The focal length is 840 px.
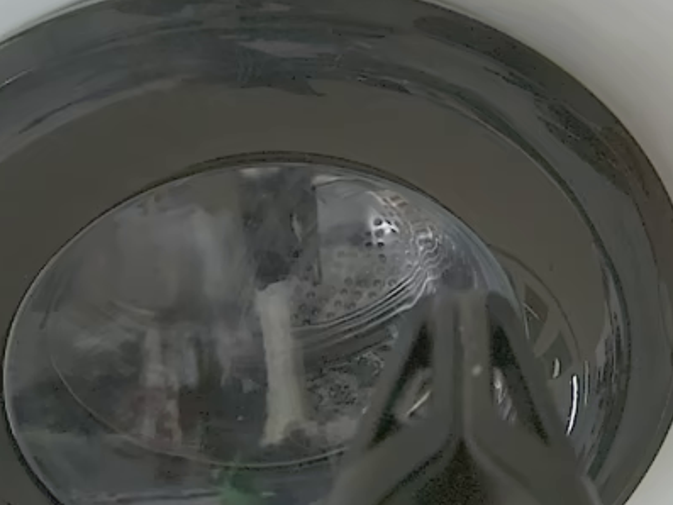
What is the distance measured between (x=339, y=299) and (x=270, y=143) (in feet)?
0.420

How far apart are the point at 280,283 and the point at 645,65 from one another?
23.8cm

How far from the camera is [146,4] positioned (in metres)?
0.378

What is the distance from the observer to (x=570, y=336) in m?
0.458

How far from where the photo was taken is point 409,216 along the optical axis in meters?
0.466

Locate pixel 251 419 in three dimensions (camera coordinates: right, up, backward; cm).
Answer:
(-5.2, -10.5, -54.3)

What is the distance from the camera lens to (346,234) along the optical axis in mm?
485

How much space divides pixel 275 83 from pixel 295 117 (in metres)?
0.019

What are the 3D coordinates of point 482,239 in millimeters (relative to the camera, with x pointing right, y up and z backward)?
(79, 7, -448)

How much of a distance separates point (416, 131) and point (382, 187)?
0.044 metres

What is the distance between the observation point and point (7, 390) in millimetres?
472

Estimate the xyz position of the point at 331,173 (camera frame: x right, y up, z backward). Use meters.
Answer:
(-0.002, 0.042, -0.455)

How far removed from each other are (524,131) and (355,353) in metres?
0.187

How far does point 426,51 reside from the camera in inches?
15.48

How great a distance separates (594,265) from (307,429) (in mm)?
218

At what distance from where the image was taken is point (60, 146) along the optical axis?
15.94 inches

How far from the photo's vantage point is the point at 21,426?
0.494m

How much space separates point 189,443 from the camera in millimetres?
545
